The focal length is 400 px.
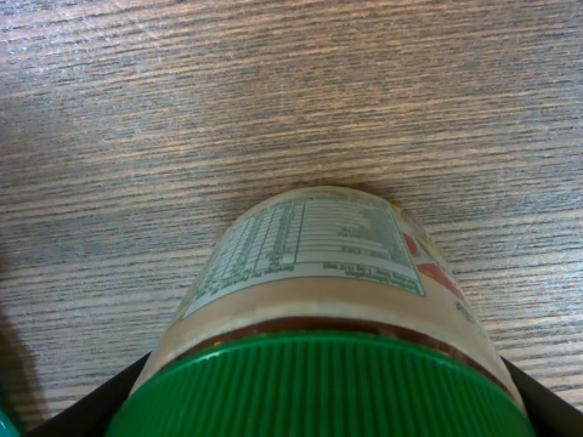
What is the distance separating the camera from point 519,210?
10.3cm

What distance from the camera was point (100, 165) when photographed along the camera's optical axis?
4.31 inches

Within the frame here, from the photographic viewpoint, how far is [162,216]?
11.4 cm

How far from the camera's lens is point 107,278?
0.404 feet

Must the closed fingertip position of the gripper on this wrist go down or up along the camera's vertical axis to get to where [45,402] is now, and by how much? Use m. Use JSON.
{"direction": "down", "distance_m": 0.031}

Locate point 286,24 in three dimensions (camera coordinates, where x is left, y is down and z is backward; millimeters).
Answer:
(1, -45, -92)

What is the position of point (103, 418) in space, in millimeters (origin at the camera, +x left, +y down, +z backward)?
(29, 31, -64)

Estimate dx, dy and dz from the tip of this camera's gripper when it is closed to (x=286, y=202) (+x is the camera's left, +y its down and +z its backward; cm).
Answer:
(0.9, -3.9, -0.5)

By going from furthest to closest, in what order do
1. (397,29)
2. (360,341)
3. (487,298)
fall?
1. (487,298)
2. (397,29)
3. (360,341)

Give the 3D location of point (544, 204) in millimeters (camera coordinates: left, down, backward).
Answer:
(-69, -4, -102)

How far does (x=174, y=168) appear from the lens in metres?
0.108

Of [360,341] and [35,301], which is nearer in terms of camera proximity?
[360,341]

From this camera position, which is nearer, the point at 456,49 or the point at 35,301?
the point at 456,49

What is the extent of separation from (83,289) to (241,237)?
0.220 feet

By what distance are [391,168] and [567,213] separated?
0.051m

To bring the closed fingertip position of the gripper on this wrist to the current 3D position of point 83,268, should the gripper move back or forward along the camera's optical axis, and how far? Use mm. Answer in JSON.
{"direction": "forward", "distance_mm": 28}

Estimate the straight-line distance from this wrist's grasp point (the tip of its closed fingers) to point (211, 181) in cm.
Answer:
5.5

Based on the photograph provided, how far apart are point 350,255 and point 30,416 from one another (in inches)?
5.78

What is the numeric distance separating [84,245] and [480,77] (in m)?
0.117

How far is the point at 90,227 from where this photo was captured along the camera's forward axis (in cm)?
11.7

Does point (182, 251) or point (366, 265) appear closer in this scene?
point (366, 265)

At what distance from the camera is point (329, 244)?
73mm

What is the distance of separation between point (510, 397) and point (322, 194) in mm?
60

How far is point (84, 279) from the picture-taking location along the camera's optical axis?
12.4 cm

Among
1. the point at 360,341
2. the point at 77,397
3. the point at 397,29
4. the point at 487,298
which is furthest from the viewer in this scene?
the point at 77,397

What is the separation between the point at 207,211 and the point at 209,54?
0.041 metres

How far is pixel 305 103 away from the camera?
0.098 meters
